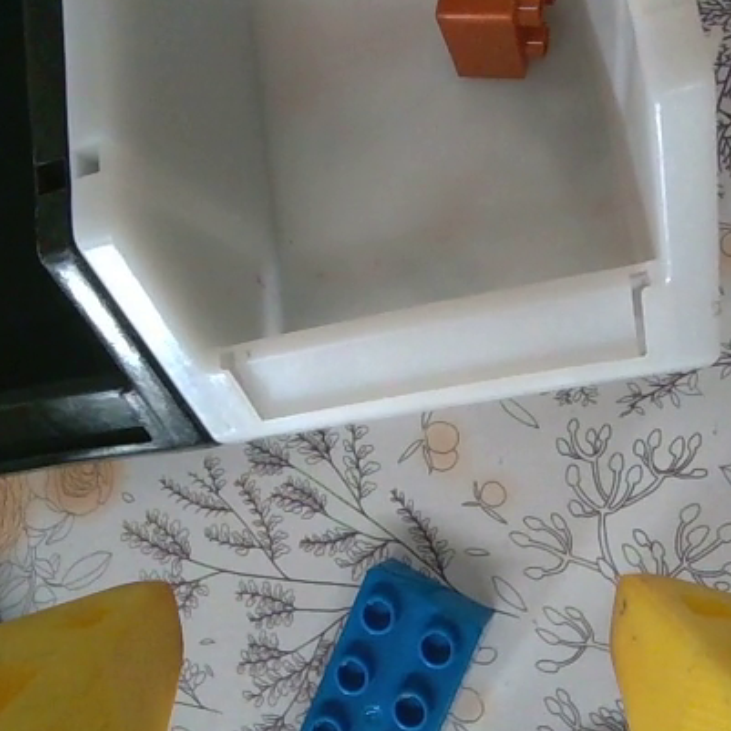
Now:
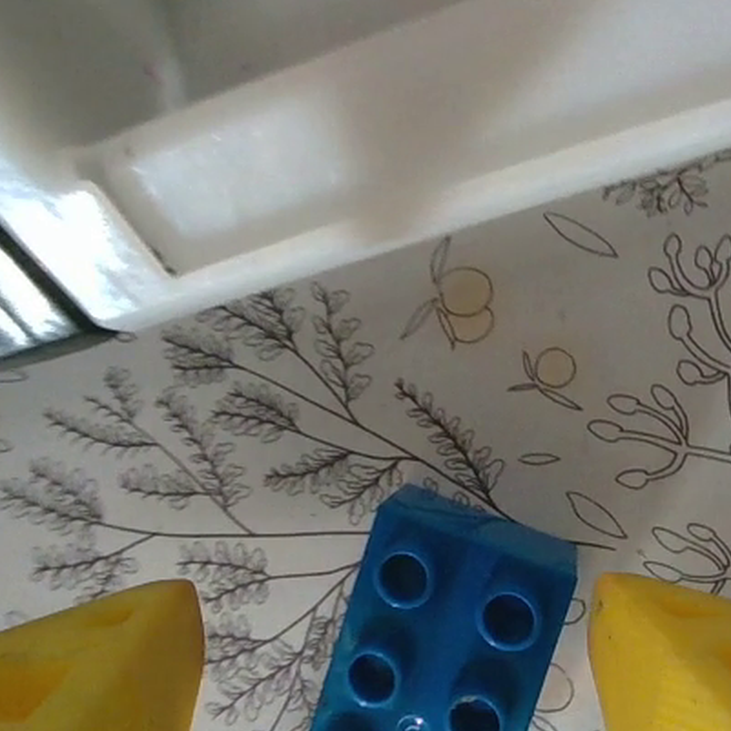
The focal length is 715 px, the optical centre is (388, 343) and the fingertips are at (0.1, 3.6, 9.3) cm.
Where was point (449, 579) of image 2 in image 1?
[405, 620]
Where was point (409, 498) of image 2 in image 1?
[390, 566]
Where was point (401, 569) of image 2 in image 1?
[376, 610]
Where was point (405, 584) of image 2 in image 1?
[377, 620]
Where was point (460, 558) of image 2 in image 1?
[413, 608]
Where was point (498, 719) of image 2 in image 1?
[424, 710]
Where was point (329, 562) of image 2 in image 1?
[335, 603]
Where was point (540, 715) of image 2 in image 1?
[458, 722]
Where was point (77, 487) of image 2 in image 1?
[175, 532]
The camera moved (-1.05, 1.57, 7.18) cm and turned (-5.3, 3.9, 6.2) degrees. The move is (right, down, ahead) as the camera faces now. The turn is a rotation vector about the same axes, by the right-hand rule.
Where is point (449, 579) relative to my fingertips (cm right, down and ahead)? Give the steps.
In image 1: (405, 620)
Lens distortion: small
Corrected for the turn = (405, 620) rotated by (5.3, -3.9, -6.2) degrees = (382, 546)
Shift in x = 382 - 449 = -67 px
Pixels from centre = 382 - 388 = -6 px
Depth = (focal length * move right - pixels from centre * move ahead) / shift = (715 * (-1.05) - (-6) * 7.18) / (-67) = (-750.75 - (-43.08)) / (-67) = -707.67 / (-67) = 10.6 cm
Right of the camera = (x - centre x) * depth / focal length = (449 - 388) * 10.6 / 715 = 0.9 cm
Down from the camera = (y - centre y) * depth / focal length = (579 - 343) * 10.6 / 715 = 3.5 cm
From the fingertips = (right, down, depth) - fingertips = (0.9, 3.5, 10.6) - (0.1, 3.6, 9.3) = (0.8, -0.1, 1.3) cm
Between the fingers? maybe
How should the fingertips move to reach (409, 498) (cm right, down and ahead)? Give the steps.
In image 1: (390, 566)
Lens distortion: small
Corrected for the turn = (390, 566) rotated by (5.3, -3.9, -6.2) degrees = (362, 497)
Shift in x = 362 - 409 = -47 px
Pixels from centre = 362 - 388 = -26 px
Depth = (focal length * move right - pixels from centre * move ahead) / shift = (715 * (-1.05) - (-26) * 7.18) / (-47) = (-750.75 - (-186.68)) / (-47) = -564.07 / (-47) = 12.0 cm
Right of the camera = (x - centre x) * depth / focal length = (409 - 388) * 12.0 / 715 = 0.4 cm
Down from the camera = (y - centre y) * depth / focal length = (498 - 343) * 12.0 / 715 = 2.6 cm
From the fingertips = (right, down, depth) - fingertips = (0.4, 2.6, 12.0) - (0.1, 3.6, 9.3) = (0.3, -1.0, 2.7) cm
Between the fingers? no
